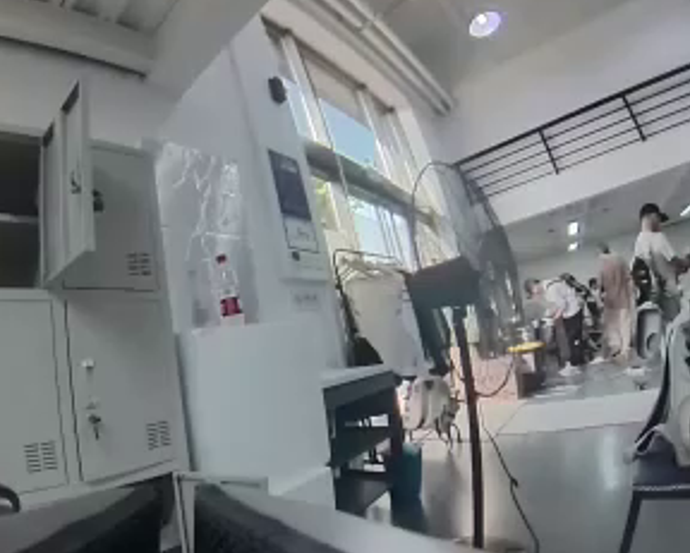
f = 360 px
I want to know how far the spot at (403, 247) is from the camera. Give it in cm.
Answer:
447.9 cm
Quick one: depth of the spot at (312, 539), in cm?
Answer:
7.7 cm
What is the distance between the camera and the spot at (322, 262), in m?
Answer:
2.376 m
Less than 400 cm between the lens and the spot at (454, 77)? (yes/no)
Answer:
no
